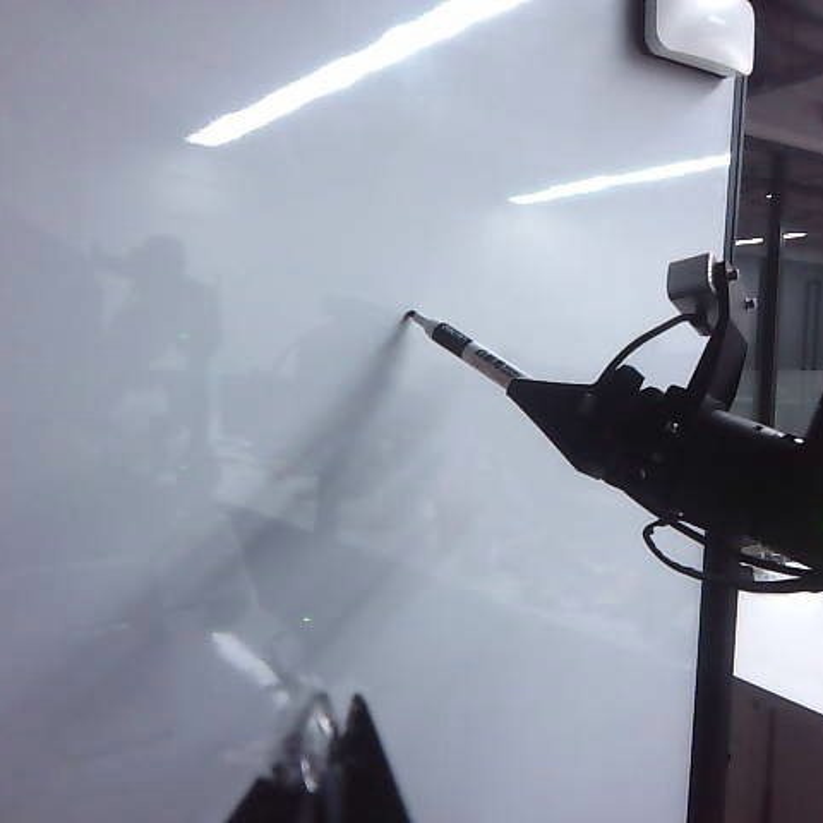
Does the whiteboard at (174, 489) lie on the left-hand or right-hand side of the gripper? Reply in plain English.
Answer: In the photo, the whiteboard at (174, 489) is found to the left of the gripper.
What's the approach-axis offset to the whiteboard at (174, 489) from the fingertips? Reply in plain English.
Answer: In the pointing direction, the distance still to close between the jaws and the whiteboard at (174, 489) is 315 mm.
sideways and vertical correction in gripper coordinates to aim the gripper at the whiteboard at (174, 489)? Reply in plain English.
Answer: The in-plane displacement from the gripper axis to the whiteboard at (174, 489) amounts to 134 mm to the left and 183 mm down.
